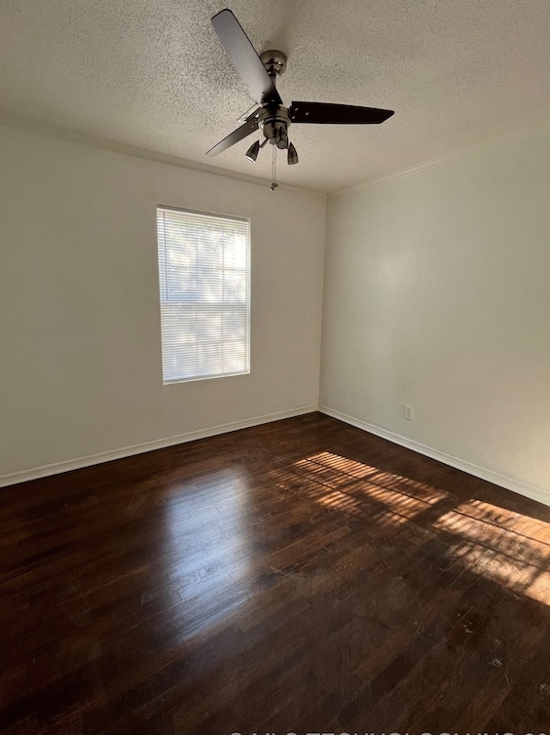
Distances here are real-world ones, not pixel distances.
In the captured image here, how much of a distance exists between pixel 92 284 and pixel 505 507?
3.42 m

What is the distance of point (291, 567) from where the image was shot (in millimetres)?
1788

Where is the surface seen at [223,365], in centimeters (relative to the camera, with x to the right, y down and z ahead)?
(-54, -4, 339)

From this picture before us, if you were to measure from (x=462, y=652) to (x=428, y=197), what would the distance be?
3.00 m

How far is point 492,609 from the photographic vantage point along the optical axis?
1.59m

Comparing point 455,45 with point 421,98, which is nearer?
point 455,45

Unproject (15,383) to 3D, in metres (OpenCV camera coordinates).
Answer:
(-1.90, 0.11, 2.37)

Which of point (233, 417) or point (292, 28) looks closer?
point (292, 28)

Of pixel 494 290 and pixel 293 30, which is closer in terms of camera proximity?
pixel 293 30

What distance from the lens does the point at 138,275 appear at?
8.94ft

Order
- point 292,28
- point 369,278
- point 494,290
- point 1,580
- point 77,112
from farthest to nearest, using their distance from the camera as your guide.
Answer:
point 369,278, point 494,290, point 77,112, point 1,580, point 292,28

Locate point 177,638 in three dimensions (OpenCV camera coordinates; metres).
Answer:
(-0.41, 1.11, 1.42)

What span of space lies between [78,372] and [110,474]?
2.77 feet

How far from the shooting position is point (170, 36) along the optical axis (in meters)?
1.38

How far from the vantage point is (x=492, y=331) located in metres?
2.51

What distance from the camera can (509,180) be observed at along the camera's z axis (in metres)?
2.30

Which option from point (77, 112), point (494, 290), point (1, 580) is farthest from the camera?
point (494, 290)

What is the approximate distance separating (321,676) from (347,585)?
0.44 metres

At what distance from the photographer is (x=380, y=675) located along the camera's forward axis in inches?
51.9

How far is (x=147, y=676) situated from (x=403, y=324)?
2945mm

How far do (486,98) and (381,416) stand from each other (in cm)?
258

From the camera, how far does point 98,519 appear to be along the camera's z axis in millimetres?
2133

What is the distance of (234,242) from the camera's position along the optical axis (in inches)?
126
